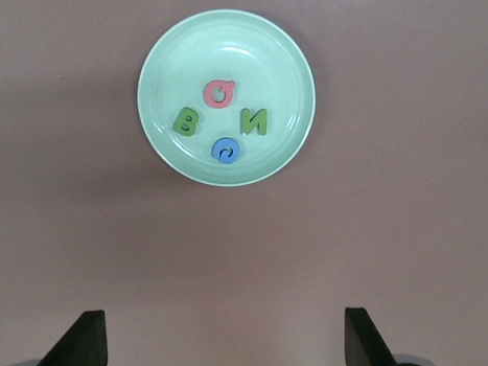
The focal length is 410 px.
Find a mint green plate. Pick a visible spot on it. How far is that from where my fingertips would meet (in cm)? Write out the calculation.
Where the fingertips would meet: pixel (225, 316), depth ≈ 16.4 cm
Mint green plate: pixel (239, 47), depth ≈ 44.9 cm
Forward = object depth - fingertip depth = 44.9 - 16.4 = 28.5 cm
Right of the fingertips ≈ -0.3 cm
Down from the fingertips ≈ -19.5 cm
Distance = √(forward² + right² + down²) = √(28.5² + (-0.3)² + (-19.5)²) = 34.5 cm
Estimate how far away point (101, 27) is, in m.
0.44
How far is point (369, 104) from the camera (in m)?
0.48
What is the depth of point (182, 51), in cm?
44.8
